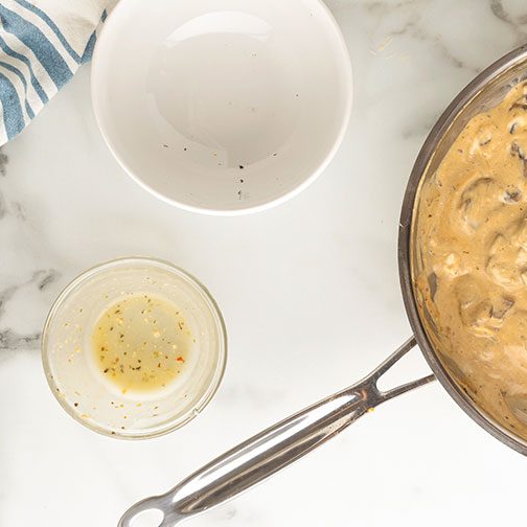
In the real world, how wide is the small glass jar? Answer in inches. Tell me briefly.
The span of the small glass jar from edge to edge is 4.3 inches.
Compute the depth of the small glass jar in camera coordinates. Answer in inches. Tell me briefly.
Along the camera's viewing axis, the small glass jar is 30.4 inches out.
